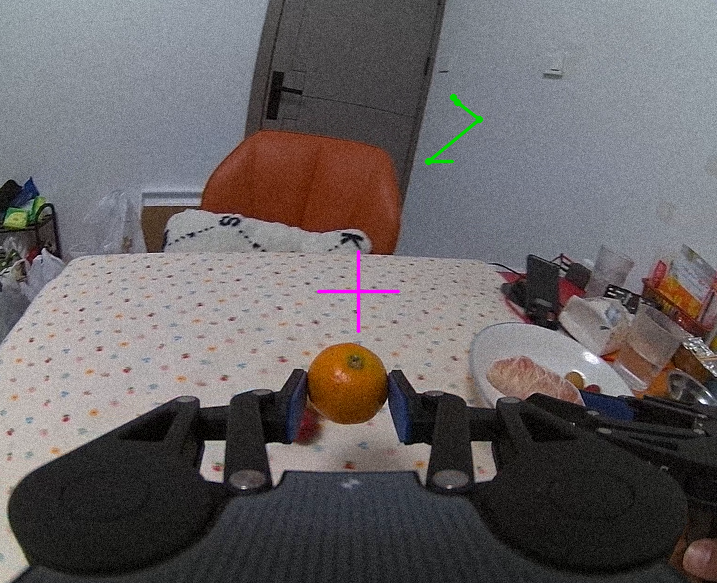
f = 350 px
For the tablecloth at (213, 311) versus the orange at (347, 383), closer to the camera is the orange.
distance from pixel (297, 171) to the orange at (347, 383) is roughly 74.6 cm
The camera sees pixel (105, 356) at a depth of 24.4 cm.
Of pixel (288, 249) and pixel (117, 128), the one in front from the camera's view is pixel (288, 249).
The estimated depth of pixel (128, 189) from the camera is 133.8 cm.
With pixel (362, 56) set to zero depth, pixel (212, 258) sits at -95.9 cm.
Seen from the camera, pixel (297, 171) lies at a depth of 79.6 cm.
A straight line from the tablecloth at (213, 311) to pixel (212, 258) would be 13.4 cm long.
